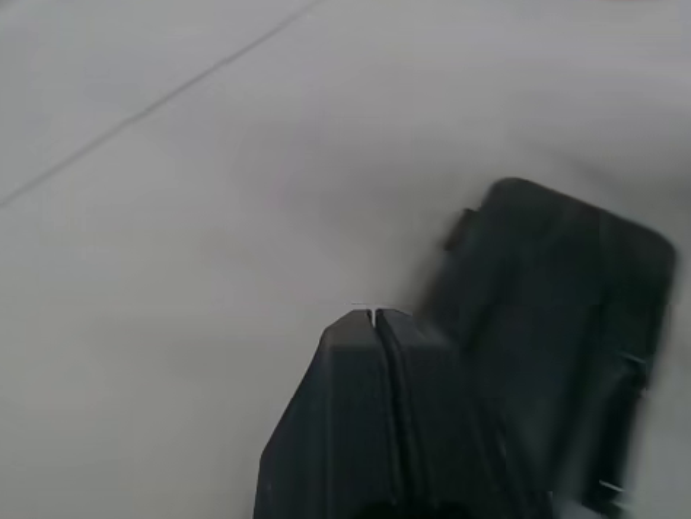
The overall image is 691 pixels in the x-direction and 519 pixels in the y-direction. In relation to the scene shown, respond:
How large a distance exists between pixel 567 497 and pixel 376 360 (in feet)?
0.432

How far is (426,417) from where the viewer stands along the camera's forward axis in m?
0.062

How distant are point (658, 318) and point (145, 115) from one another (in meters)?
0.263

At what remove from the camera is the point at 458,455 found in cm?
5.8

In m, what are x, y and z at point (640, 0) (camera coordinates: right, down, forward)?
(0.246, -0.216, 0.495)

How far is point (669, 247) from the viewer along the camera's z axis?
24.6cm

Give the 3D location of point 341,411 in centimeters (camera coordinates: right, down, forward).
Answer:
(0.0, 1.7, 6.3)

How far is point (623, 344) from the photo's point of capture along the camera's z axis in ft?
0.678

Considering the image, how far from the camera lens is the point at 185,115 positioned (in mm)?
311

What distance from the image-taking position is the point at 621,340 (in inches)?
8.19

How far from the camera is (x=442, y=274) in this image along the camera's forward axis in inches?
8.84

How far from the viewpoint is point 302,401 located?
69mm

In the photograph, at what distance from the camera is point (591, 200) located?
0.294 m

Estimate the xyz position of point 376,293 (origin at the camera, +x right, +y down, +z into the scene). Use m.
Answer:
(0.013, 0.014, 0.237)

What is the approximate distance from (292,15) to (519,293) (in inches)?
11.05
